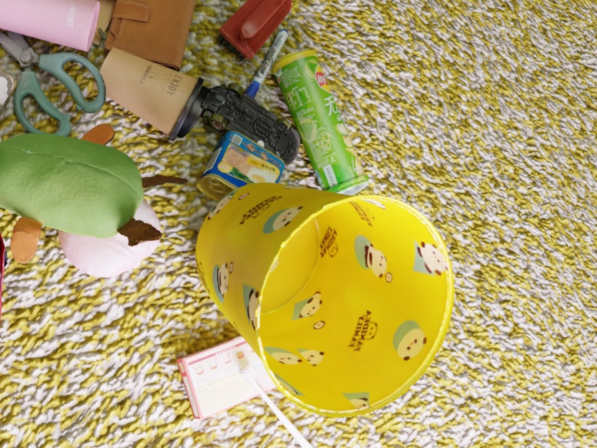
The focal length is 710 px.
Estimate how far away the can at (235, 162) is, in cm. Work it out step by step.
Opposite edges: (216, 147), (280, 181)
Actual span across the view ~ 9.9 cm
Apparent span = sqrt((280 - 216)**2 + (181 - 147)**2) = 72 px
Distance = focal length * actual span / apparent span = 710 * 9.9 / 72 = 97.6 cm
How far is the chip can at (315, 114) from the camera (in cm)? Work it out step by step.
Opposite edges: (291, 54), (349, 194)
Actual span across the view ~ 22.3 cm
Apparent span = sqrt((349 - 291)**2 + (194 - 54)**2) = 152 px
Distance = focal length * actual span / apparent span = 710 * 22.3 / 152 = 104.2 cm
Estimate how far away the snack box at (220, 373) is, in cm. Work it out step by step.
Opposite edges: (186, 390), (261, 362)
Actual span across the view ~ 10.2 cm
Apparent span = sqrt((261 - 186)**2 + (390 - 362)**2) = 80 px
Distance = focal length * actual span / apparent span = 710 * 10.2 / 80 = 90.5 cm
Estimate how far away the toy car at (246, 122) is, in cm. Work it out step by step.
Opposite edges: (204, 99), (299, 145)
Actual span across the view ~ 15.0 cm
Apparent span = sqrt((299 - 204)**2 + (145 - 99)**2) = 106 px
Distance = focal length * actual span / apparent span = 710 * 15.0 / 106 = 100.5 cm
